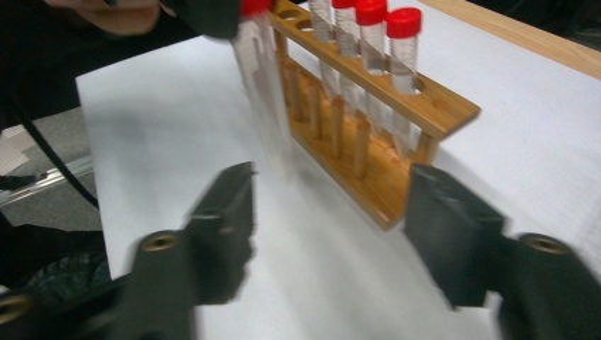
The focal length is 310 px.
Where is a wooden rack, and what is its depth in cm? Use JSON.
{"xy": [356, 155], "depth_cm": 23.1}
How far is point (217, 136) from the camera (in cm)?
31.9
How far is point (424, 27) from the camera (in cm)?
42.8
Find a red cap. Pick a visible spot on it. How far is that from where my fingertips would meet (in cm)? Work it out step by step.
Where the fingertips would meet: pixel (324, 193), depth ≈ 11.2 cm
Red cap: pixel (403, 19), depth ≈ 17.7 cm
Ahead = object depth - fingertip depth = 17.7 - 11.2 = 6.5 cm
Right of the fingertips ≈ 5.1 cm
Down from the fingertips ≈ -9.6 cm
Total distance = √(ahead² + right² + down²) = √(6.5² + 5.1² + (-9.6)²) = 12.7 cm
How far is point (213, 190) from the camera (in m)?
0.085
